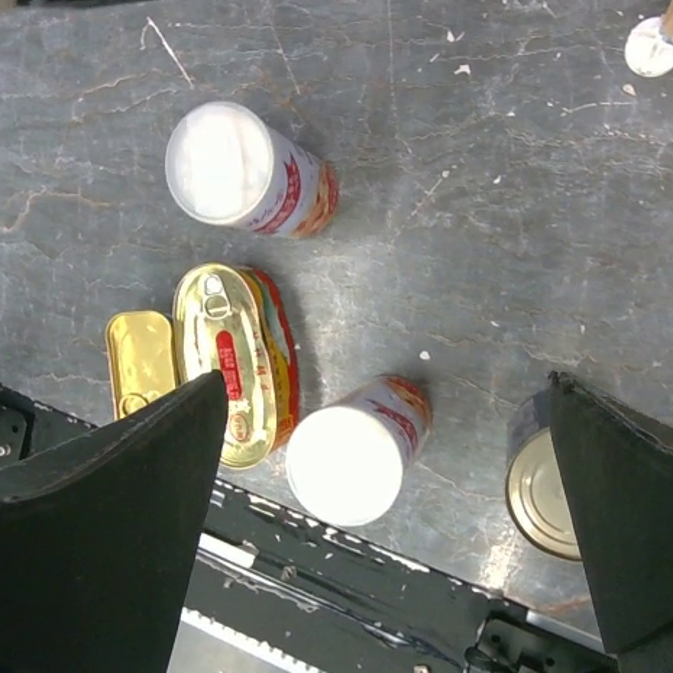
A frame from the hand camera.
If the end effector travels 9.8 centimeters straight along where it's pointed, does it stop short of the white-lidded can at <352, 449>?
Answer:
Nope
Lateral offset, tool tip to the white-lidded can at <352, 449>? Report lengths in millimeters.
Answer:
19 millimeters to the left
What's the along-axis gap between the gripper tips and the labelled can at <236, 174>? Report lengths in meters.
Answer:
0.174 meters
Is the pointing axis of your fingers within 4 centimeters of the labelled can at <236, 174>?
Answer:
Nope
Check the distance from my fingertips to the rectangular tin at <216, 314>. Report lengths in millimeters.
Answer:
281 millimeters
